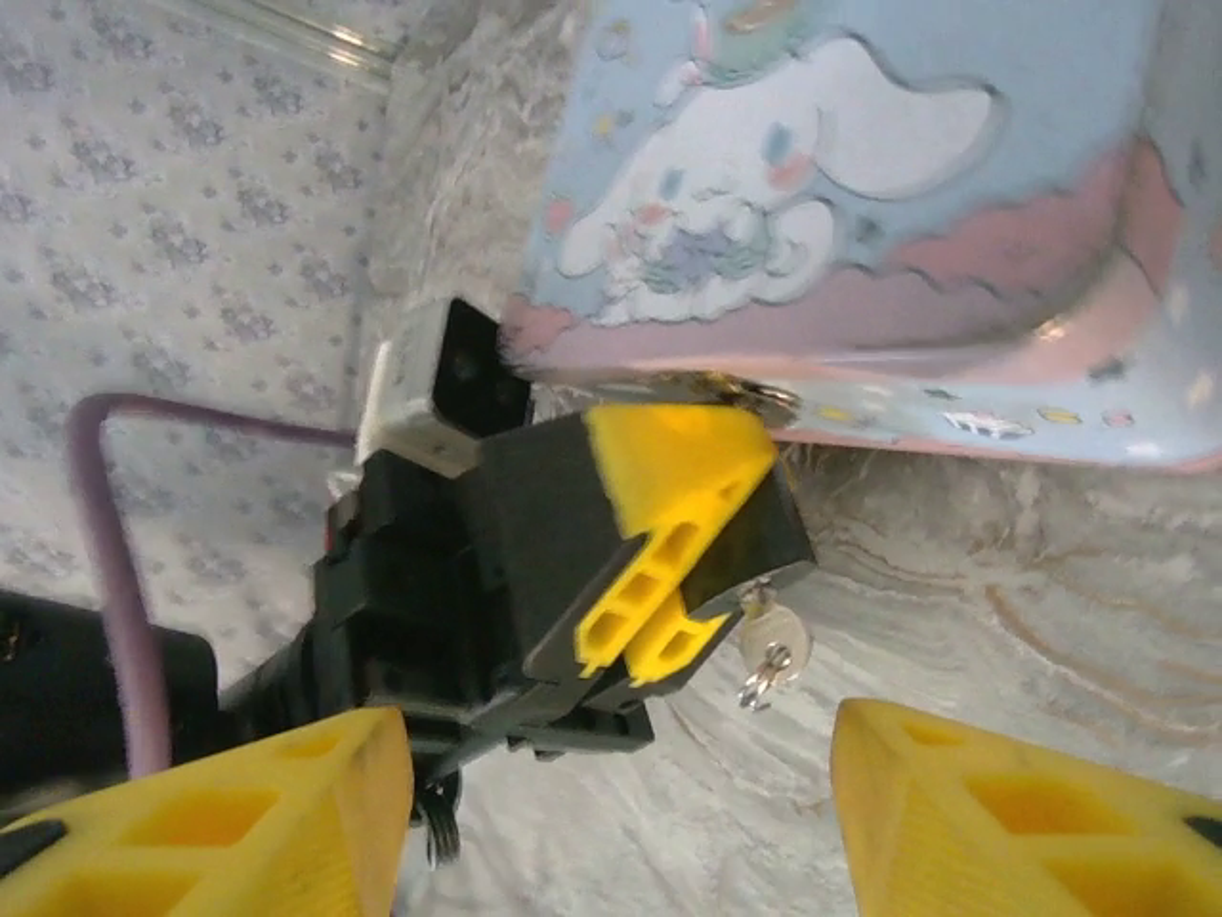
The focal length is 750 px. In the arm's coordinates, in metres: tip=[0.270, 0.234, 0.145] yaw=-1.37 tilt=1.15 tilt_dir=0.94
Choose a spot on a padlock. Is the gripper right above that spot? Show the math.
Padlock: pixel (762, 554)
Going straight down, the gripper lands at: (1118, 706)
Gap right in the image: about -0.032 m
Gap up in the image: about 0.033 m
Image right, in the arm's axes = (cos(yaw), sin(yaw)) = (cos(-1.37), sin(-1.37)) = (0.199, -0.980)
Image up, in the arm's axes = (-sin(yaw), cos(yaw)) = (0.980, 0.199)
Move = gap right * image right + gap up * image up = -0.032 * (0.199, -0.980) + 0.033 * (0.980, 0.199) = (0.026, 0.038) m
Goal = tip + move = (0.270, 0.234) + (0.026, 0.038) = (0.296, 0.272) m
Length of the move = sqrt(0.026^2 + 0.038^2) = 0.046 m
Lined up (within 0.02 m)? 0.046 >= 0.02, so no
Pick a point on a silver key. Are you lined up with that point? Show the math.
Silver key: pixel (778, 640)
Going straight down, the gripper lands at: (1118, 706)
Gap right in the image: about -0.033 m
Gap up in the image: about 0.016 m
Image right, in the arm's axes = (cos(yaw), sin(yaw)) = (cos(-1.37), sin(-1.37)) = (0.199, -0.980)
Image up, in the arm's axes = (-sin(yaw), cos(yaw)) = (0.980, 0.199)
Move = gap right * image right + gap up * image up = -0.033 * (0.199, -0.980) + 0.016 * (0.980, 0.199) = (0.009, 0.036) m
Goal = tip + move = (0.270, 0.234) + (0.009, 0.036) = (0.279, 0.270) m
Length of the move = sqrt(0.009^2 + 0.036^2) = 0.037 m
Lined up (within 0.02 m)? 0.037 >= 0.02, so no
